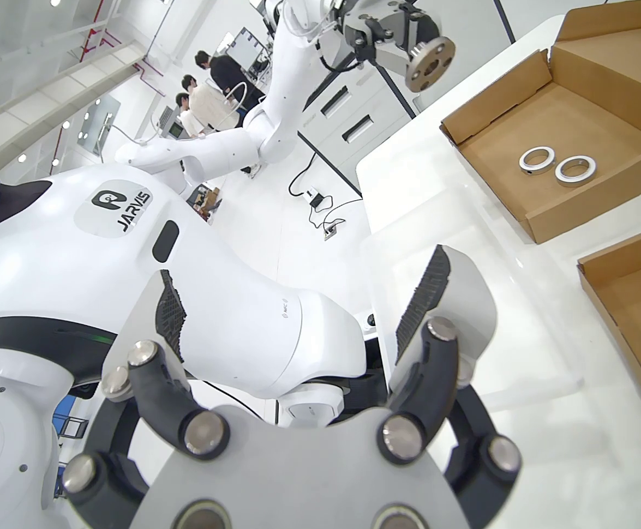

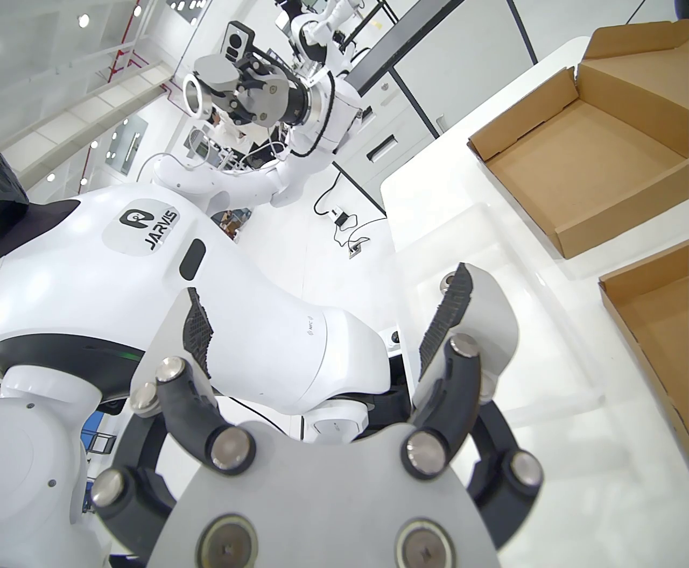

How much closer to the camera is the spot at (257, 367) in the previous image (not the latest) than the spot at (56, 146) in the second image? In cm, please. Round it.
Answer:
326 centimetres
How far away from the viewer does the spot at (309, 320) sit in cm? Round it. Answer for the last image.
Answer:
48 centimetres
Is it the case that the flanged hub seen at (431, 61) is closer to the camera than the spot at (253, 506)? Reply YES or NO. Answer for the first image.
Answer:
NO
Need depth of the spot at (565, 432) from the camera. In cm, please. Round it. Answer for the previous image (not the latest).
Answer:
27 centimetres
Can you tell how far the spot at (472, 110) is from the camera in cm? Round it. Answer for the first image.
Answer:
51 centimetres
